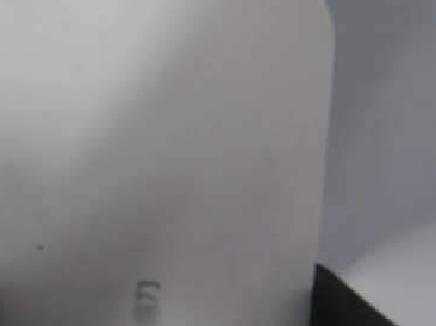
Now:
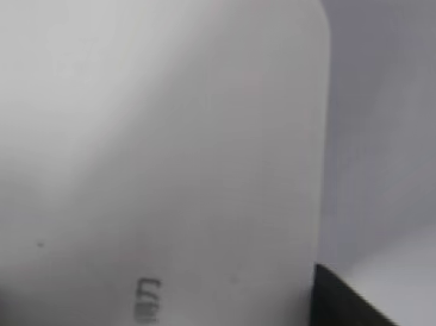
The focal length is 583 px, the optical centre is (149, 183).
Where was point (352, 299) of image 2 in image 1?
on the gripper
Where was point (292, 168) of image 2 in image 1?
[150, 93]
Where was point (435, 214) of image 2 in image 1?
[341, 146]
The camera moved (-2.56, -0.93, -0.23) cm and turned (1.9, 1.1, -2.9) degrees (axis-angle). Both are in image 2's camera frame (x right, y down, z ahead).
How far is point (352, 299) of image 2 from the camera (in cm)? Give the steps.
In image 1: it moves with the camera, so can't triangulate
Depth ≈ 10.1 cm
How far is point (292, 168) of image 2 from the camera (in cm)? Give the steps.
In image 1: (150, 93)
Lens distortion: small
Without the rotation = (150, 93) rotated by (-1.9, -1.1, 2.9) degrees = (143, 113)
Shift in x = 143 − 292 = -149 px
Pixels from centre = 143 − 149 = -6 px
Depth = (focal length × move right − pixels from centre × move ahead) ÷ shift = (583 × (-2.56) − (-6) × (-0.23)) ÷ (-149) = (-1492.48 − 1.38) ÷ (-149) = -1493.86 ÷ (-149) = 10.0 cm
